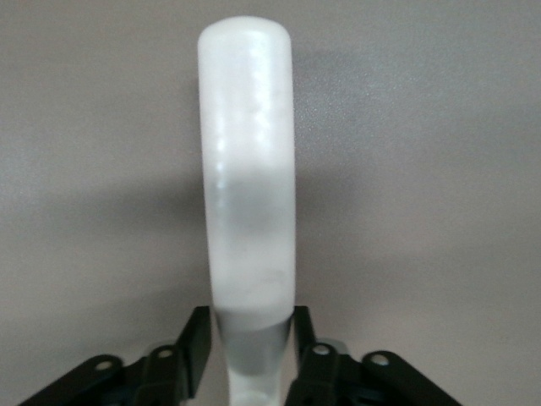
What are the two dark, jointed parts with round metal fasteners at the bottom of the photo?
Gripper fingers
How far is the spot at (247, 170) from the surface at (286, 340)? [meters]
0.08
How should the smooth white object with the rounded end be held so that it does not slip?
Firmly, without squeezing too hard
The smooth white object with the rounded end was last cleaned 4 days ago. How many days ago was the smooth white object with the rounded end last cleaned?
4 days ago
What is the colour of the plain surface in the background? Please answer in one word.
Grey
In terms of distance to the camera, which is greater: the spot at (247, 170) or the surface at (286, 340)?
surface at (286, 340)
